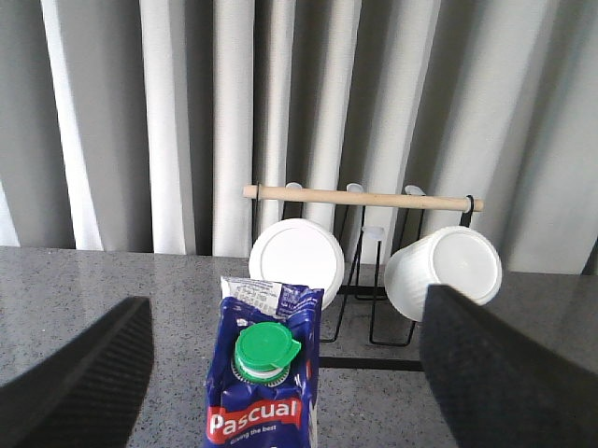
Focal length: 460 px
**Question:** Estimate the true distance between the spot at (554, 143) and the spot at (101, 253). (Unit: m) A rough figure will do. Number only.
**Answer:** 0.64

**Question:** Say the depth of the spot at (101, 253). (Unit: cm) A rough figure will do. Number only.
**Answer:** 65

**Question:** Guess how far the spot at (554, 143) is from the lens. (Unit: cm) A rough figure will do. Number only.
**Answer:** 62

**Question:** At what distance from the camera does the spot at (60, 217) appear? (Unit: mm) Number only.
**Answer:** 661

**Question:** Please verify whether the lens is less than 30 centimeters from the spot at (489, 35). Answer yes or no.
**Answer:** no

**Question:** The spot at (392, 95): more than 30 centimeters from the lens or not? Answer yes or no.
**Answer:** yes

